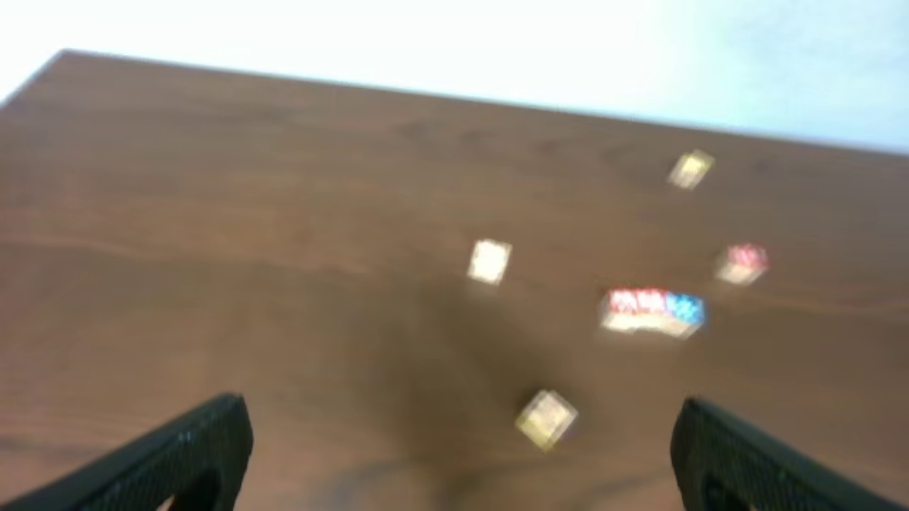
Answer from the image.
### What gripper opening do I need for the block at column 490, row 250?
Close to 4 centimetres.

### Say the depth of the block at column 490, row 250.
Maybe 49 centimetres.

